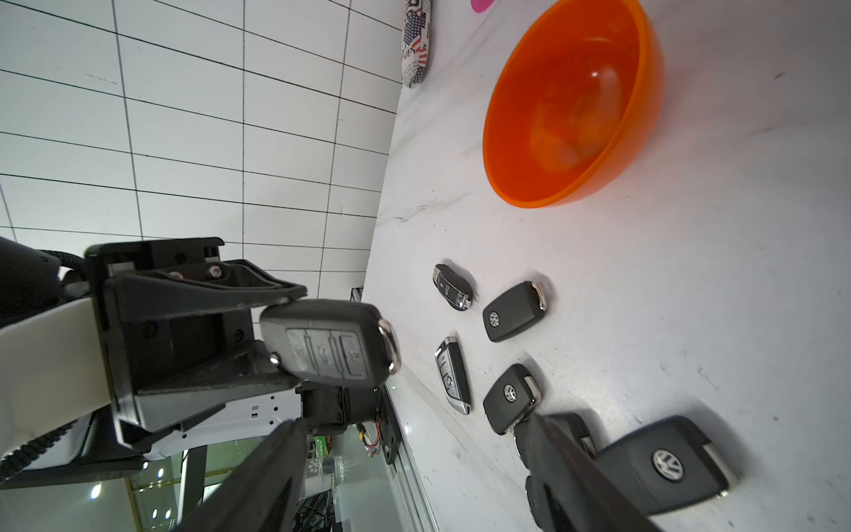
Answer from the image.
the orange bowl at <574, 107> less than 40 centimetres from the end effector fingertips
yes
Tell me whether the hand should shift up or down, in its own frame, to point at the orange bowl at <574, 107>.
up
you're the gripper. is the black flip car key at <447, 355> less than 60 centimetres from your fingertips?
yes
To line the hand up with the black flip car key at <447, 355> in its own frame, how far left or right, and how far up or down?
right 3.7 centimetres, down 15.5 centimetres
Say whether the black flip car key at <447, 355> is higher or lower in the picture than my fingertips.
higher
